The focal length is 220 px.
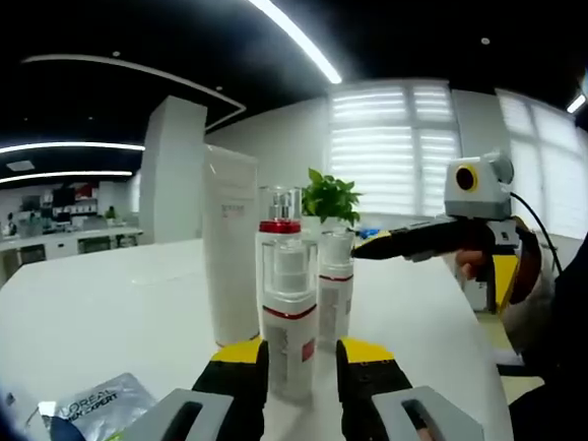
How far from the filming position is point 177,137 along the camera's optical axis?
93.32 inches

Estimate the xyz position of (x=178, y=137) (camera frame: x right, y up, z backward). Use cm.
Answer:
(-150.6, 111.9, -238.4)

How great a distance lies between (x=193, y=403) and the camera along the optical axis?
45mm

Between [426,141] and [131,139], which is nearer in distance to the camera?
[426,141]

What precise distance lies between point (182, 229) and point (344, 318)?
9.056ft

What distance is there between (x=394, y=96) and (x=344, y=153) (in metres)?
1.022

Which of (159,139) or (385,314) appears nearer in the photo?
(385,314)

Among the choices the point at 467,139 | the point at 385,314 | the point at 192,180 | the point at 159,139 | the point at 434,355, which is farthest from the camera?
the point at 192,180

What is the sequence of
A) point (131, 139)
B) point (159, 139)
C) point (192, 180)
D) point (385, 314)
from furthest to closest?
point (131, 139) → point (192, 180) → point (159, 139) → point (385, 314)

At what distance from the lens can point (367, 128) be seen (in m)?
2.309

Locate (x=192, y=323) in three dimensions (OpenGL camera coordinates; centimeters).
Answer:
(-13.0, -12.7, -22.8)

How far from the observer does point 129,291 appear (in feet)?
0.986

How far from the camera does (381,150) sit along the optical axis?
2.241 meters

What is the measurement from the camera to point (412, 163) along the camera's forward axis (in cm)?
206.9

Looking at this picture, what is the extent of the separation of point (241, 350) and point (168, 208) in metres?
2.739

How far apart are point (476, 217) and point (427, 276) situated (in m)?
0.326

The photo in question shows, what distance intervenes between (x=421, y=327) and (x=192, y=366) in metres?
0.267

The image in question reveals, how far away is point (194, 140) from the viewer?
258.9cm

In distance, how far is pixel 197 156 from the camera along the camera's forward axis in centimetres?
265.8

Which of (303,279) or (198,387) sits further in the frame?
(303,279)

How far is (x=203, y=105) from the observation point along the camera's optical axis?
2.786 meters

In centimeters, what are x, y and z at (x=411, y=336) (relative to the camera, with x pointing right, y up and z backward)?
(13.9, -13.3, -19.7)

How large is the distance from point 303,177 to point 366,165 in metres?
0.805
